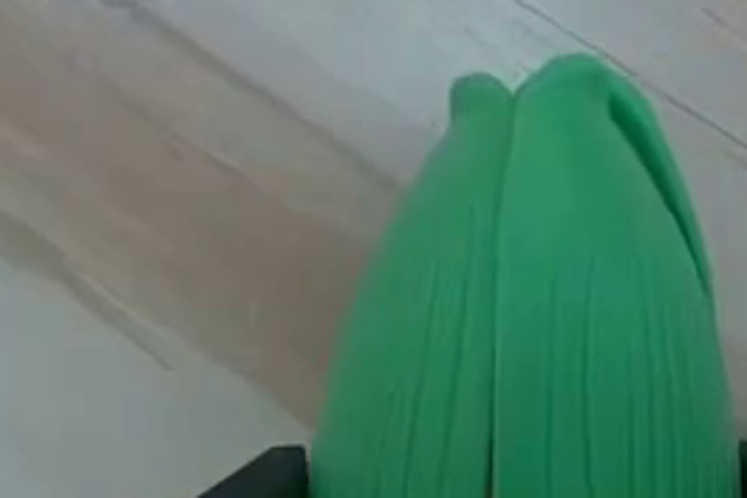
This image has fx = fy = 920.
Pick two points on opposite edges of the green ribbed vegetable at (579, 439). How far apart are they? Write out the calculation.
True size ≈ 4.2 cm
Opposite edges: (318, 439), (734, 439)
Apparent size = 734 − 318 = 416 px
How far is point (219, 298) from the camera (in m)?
0.13
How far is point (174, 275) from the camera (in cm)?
13.1
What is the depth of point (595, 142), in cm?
9.5
